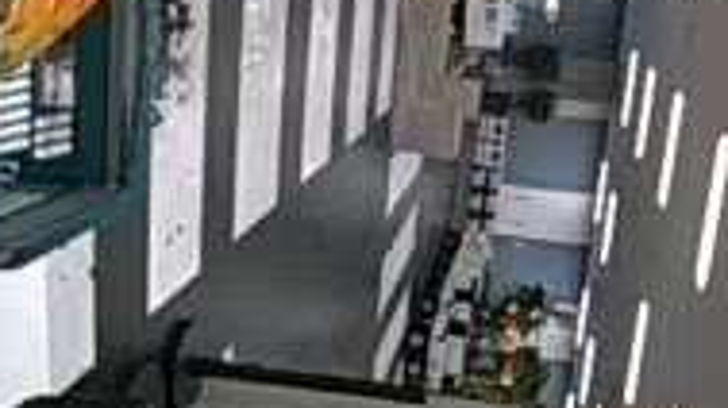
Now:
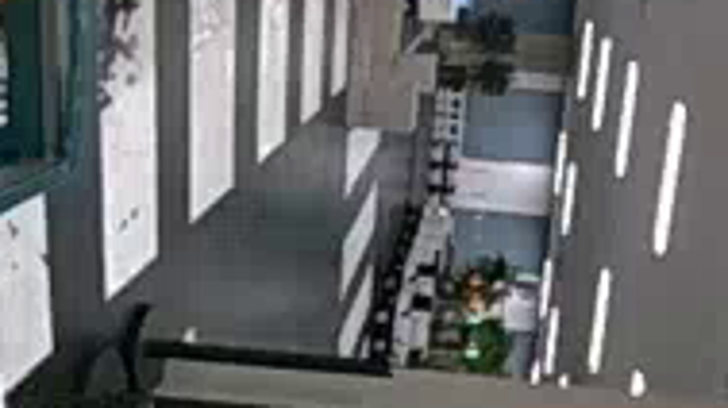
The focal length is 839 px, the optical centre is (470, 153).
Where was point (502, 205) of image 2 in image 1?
[542, 233]
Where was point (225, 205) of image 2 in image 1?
[268, 224]
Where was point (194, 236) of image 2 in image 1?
[236, 253]
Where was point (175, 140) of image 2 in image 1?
[222, 158]
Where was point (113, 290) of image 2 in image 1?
[155, 306]
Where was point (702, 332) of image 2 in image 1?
out of view
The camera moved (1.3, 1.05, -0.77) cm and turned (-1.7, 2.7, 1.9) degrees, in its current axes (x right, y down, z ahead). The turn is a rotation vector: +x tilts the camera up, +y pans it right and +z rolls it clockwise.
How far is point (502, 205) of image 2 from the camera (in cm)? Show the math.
Match in image 1: (542, 233)
Lens distortion: small
Without the rotation = (542, 233) rotated by (1.7, -2.7, -1.9) degrees = (504, 206)
Parallax in x = 504 - 502 = 2 px, too small to triangulate
Depth ≈ 1510.1 cm
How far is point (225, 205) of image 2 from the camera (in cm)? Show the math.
Match in image 1: (268, 224)
Lens distortion: small
Without the rotation = (268, 224) rotated by (1.7, -2.7, -1.9) degrees = (228, 207)
Parallax in x = 228 - 225 = 3 px, too small to triangulate
Depth ≈ 377.4 cm
